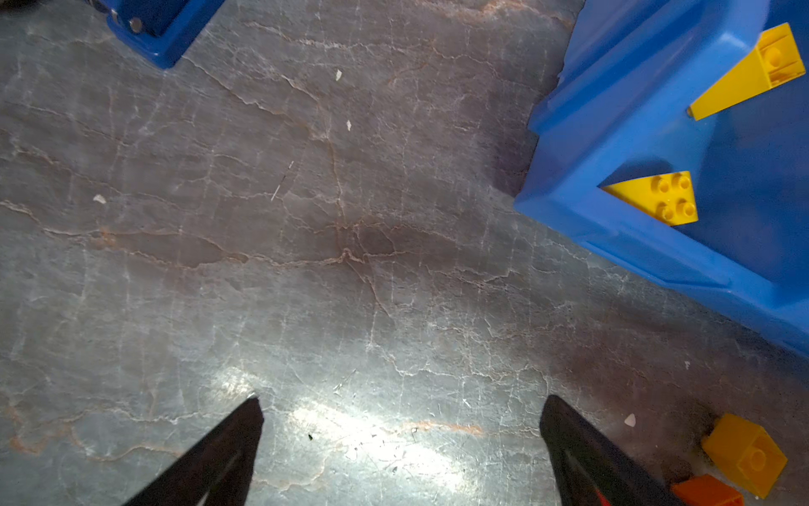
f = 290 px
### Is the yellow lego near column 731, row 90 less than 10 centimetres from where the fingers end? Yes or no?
No

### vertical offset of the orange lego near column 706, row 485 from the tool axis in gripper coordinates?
Down 13.2 centimetres

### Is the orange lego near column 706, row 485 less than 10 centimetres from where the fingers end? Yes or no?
No

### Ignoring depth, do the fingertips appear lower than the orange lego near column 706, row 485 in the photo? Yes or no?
No

